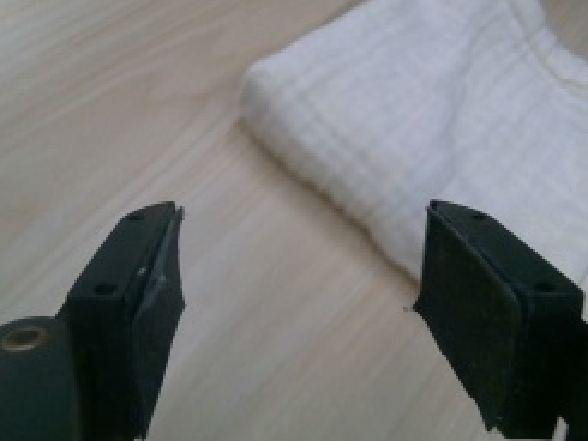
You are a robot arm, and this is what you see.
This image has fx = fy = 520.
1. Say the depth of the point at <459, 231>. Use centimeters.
9
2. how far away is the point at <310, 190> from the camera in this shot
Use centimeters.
20
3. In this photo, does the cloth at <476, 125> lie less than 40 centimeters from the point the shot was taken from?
Yes
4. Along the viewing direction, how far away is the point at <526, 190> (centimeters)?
21
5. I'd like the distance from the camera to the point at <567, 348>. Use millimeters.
73
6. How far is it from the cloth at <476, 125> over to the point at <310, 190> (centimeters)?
7
